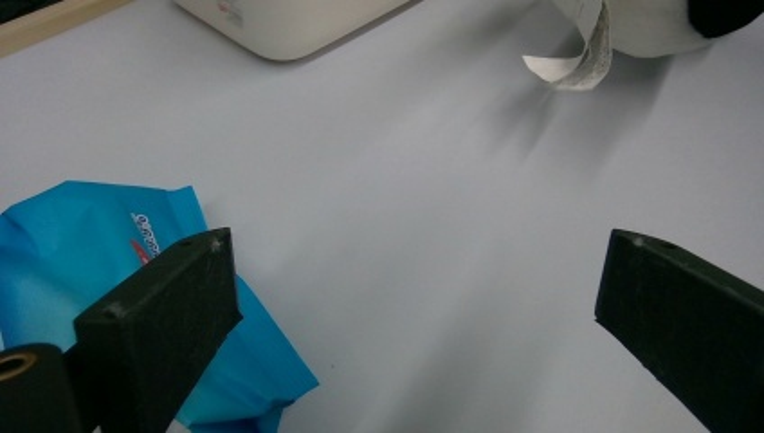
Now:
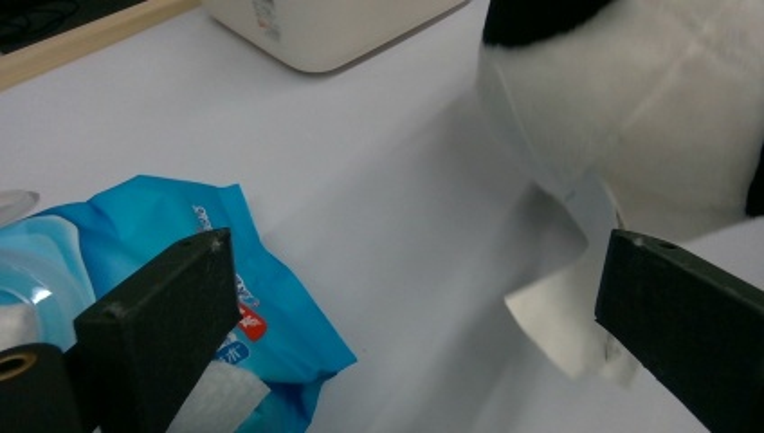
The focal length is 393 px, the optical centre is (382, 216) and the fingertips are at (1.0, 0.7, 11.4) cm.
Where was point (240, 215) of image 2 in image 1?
[193, 223]
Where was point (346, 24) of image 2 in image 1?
[317, 6]
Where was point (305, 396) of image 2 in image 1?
[262, 425]
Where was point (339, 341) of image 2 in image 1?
[299, 364]
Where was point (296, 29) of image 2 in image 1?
[262, 13]
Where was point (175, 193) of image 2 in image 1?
[111, 201]
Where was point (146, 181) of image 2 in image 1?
[76, 187]
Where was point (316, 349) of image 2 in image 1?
[271, 375]
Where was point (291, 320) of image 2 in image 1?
[244, 342]
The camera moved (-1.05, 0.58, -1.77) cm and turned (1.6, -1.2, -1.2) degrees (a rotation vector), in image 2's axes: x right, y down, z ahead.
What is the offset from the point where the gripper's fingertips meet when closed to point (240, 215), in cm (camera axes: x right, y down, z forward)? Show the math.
Same point in image 1: (193, 223)
Lens distortion: small
Without the rotation = (193, 223) rotated by (-1.6, 1.2, 1.2) degrees = (203, 230)
Disparity in x = 203 - 240 = -37 px
Pixels from centre = 203 - 382 = -179 px
Depth = (focal length * move right - pixels from centre * move ahead) / disparity = (393 * (-1.05) - (-179) * (-1.77)) / (-37) = (-412.65 - 316.83) / (-37) = -729.48 / (-37) = 19.7 cm
Right of the camera = (x - centre x) * depth / focal length = (240 - 382) * 19.7 / 393 = -7.1 cm
Down from the camera = (y - centre y) * depth / focal length = (215 - 216) * 19.7 / 393 = -0.1 cm
From the fingertips = (right, down, depth) - fingertips = (-7.1, -0.1, 19.7) - (1.0, 0.7, 11.4) = (-8.1, -0.8, 8.3) cm
Would closing now pinch that exact spot? no
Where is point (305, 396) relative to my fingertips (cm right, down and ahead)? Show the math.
Same point in image 1: (262, 425)
Lens distortion: small
Without the rotation = (262, 425) rotated by (-1.6, 1.2, 1.2) degrees = (265, 435)
Disparity in x = 265 - 305 = -40 px
Pixels from centre = 265 - 382 = -117 px
Depth = (focal length * move right - pixels from centre * move ahead) / disparity = (393 * (-1.05) - (-117) * (-1.77)) / (-40) = (-412.65 - 207.09) / (-40) = -619.74 / (-40) = 15.5 cm
Right of the camera = (x - centre x) * depth / focal length = (305 - 382) * 15.5 / 393 = -3.0 cm
Down from the camera = (y - centre y) * depth / focal length = (396 - 216) * 15.5 / 393 = 7.1 cm
From the fingertips = (right, down, depth) - fingertips = (-3.0, 7.1, 15.5) - (1.0, 0.7, 11.4) = (-4.0, 6.4, 4.1) cm
Would closing now pinch that exact spot? no
